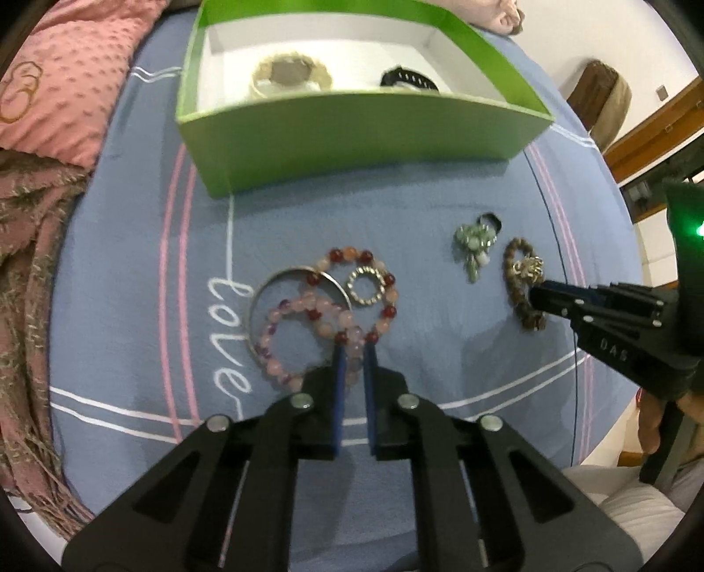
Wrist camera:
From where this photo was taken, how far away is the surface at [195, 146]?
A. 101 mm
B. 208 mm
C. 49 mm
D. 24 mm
A. 101 mm

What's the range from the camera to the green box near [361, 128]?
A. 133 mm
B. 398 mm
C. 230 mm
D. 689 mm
A. 133 mm

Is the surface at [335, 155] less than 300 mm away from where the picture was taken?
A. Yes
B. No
A. Yes

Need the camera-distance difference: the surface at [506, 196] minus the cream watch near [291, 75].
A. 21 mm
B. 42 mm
B. 42 mm

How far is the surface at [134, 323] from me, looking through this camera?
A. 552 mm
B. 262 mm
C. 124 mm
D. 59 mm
C. 124 mm

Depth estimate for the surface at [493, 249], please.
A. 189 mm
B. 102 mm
A. 189 mm

